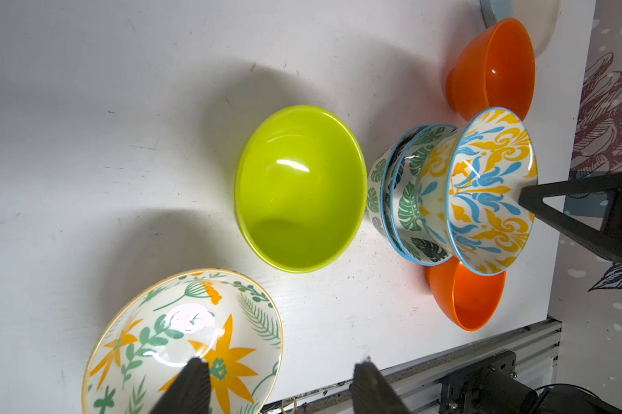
[request] How far in the gripper's pointing direction does the lime-green bowl seen at (302,166) lie beyond the fingertips (millimetres)? Leave out the unit.
[reply] 172
[request] Camera view: the lime-green bowl seen at (302,166) left or right of the gripper?
[reply] right
[request] If the hand keeps moving straight where it points, how far until the fingertips are level with the leaf-print bowl seen at (205,314) (millimetres)? Leave out the unit.
[reply] 106
